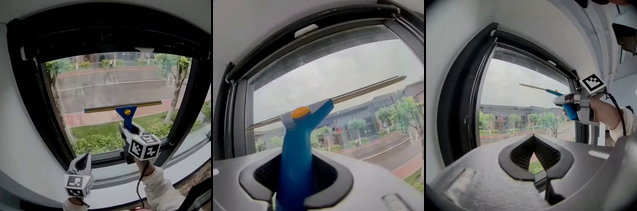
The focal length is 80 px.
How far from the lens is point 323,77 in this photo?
0.890 ft

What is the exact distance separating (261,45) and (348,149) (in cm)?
43.6

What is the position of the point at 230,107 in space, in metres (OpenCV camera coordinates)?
(-0.346, 0.004, 0.210)

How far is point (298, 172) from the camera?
0.202 ft

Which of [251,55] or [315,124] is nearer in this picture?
[315,124]

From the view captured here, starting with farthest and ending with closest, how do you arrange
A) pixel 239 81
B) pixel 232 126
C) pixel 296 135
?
pixel 239 81 → pixel 232 126 → pixel 296 135

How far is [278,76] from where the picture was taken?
0.31 metres

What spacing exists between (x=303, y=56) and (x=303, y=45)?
6.0 cm

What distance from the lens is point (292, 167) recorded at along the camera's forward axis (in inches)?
2.49

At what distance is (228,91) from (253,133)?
225 millimetres

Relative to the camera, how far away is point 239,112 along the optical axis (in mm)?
241

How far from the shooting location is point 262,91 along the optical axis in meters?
0.31

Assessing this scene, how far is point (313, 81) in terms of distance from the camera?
0.28 m

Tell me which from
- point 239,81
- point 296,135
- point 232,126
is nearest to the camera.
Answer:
point 296,135

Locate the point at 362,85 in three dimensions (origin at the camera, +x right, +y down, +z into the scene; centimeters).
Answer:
(13.7, -6.1, 24.3)

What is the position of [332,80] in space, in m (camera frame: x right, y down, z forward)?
(0.047, -0.080, 0.264)

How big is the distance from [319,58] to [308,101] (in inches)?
6.73

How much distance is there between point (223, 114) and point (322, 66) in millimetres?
434

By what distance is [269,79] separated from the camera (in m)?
0.31

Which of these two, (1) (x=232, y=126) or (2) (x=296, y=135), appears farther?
(1) (x=232, y=126)

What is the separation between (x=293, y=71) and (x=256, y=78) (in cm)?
21.4

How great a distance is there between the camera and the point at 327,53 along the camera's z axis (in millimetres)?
284

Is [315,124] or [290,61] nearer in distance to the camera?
[315,124]
